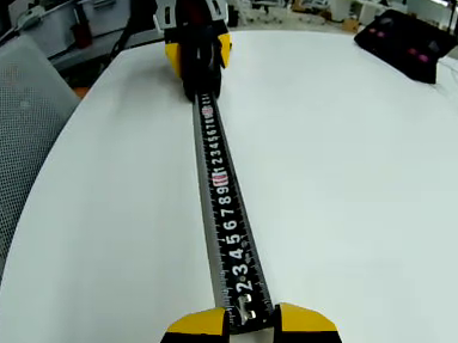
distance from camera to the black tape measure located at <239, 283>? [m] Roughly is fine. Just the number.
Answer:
0.13
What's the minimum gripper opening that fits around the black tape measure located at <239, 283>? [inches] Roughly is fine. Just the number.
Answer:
1
